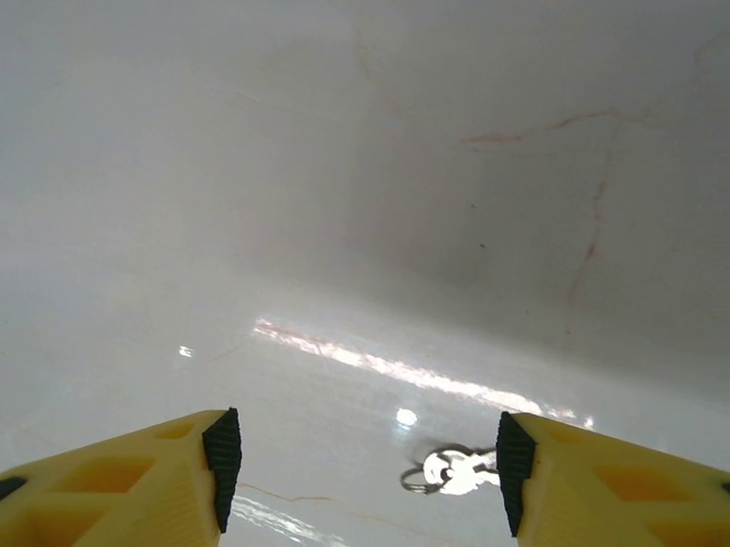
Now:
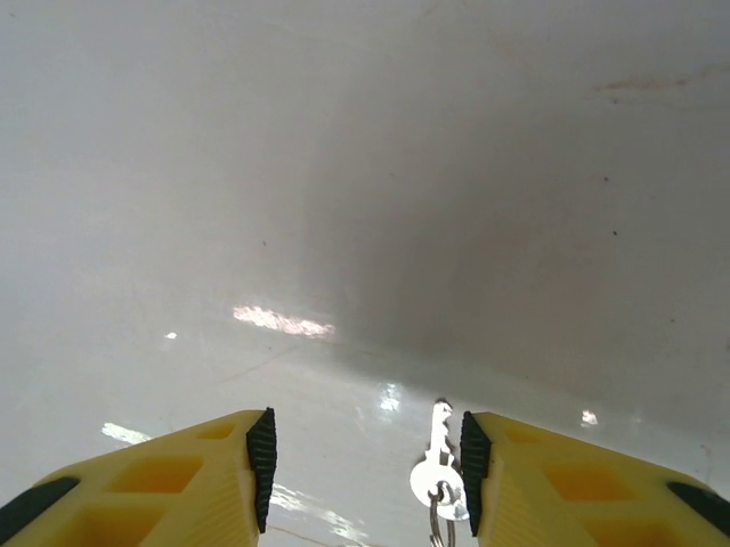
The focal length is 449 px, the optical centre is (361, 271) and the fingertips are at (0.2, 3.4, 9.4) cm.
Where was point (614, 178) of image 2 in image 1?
[478, 206]
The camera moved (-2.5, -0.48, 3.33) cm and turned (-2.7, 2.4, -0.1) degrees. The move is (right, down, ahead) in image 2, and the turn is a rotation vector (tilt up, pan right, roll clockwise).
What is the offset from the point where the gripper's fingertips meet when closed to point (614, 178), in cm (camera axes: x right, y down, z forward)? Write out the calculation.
In image 1: (478, 206)
Lens distortion: small
Corrected for the turn = (478, 206) rotated by (2.7, -2.4, 0.1) degrees = (459, 185)
Disparity in x = 459 - 614 = -155 px
Pixels from centre = 459 - 361 = 98 px
Depth = (focal length × move right - pixels from centre × move ahead) / disparity = (449 × (-2.5) - 98 × 3.33) / (-155) = (-1122.5 - 326.34) / (-155) = -1448.84 / (-155) = 9.3 cm
Right of the camera = (x - centre x) × depth / focal length = (614 - 361) × 9.3 / 449 = 5.2 cm
Down from the camera = (y - centre y) × depth / focal length = (178 - 271) × 9.3 / 449 = -1.9 cm
From the fingertips = (right, down, depth) - fingertips = (5.2, -1.9, 9.3) - (0.2, 3.4, 9.4) = (5.0, -5.3, -0.1) cm
Between the fingers? no
